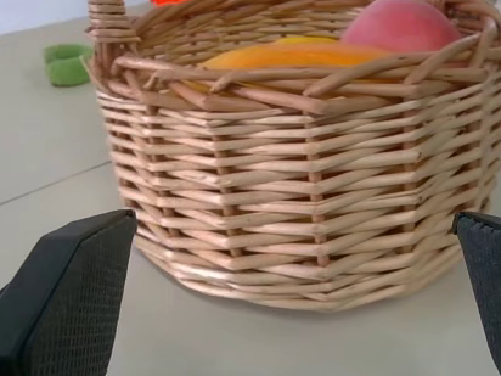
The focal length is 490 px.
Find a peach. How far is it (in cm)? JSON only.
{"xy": [400, 23], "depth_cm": 23.0}
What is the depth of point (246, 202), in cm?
18.4
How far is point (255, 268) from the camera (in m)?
0.20
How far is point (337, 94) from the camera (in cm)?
16.2
